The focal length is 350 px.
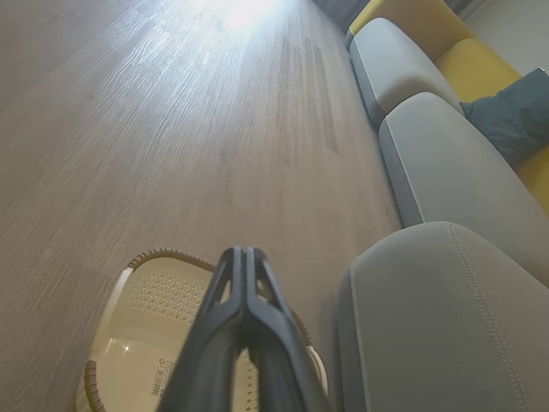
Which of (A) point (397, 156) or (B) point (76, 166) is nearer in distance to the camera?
(B) point (76, 166)

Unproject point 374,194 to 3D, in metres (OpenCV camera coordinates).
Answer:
(0.379, -0.042, 1.365)

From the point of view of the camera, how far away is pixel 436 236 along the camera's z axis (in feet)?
2.150

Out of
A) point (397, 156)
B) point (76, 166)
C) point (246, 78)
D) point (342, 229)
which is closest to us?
point (76, 166)

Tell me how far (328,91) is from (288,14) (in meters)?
0.785

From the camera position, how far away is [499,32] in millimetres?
2600

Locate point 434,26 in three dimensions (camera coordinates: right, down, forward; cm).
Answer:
(109.0, -122.8, 244.4)

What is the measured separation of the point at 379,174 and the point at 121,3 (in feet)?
3.754

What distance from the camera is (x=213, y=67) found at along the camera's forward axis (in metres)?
1.167

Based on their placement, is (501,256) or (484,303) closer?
(484,303)

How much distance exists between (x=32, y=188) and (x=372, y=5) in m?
2.686

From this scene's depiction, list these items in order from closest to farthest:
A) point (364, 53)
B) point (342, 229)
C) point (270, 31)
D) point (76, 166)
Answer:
point (76, 166) < point (342, 229) < point (270, 31) < point (364, 53)

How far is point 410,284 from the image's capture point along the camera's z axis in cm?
62.4

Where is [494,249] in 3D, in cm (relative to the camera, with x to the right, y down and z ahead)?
(40.9, 8.2, 66.7)

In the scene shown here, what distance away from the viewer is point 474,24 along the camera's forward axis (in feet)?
9.444

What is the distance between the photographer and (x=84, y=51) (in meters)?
0.809

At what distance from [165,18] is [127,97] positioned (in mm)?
515

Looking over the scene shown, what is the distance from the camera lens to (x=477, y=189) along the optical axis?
1123mm

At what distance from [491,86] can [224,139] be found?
1756mm

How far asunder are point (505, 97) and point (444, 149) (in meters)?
0.711

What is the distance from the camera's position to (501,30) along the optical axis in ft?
8.495

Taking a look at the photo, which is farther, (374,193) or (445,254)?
(374,193)

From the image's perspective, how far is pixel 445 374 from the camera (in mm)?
495
